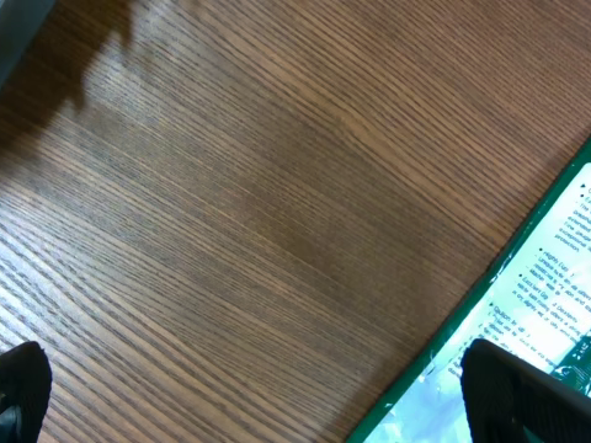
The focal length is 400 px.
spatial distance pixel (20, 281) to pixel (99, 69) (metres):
0.104
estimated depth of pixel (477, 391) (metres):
0.086
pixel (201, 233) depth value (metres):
0.182
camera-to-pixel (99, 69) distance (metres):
0.170
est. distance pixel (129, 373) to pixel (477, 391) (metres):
0.158
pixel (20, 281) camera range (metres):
0.174
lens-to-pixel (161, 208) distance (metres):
0.179
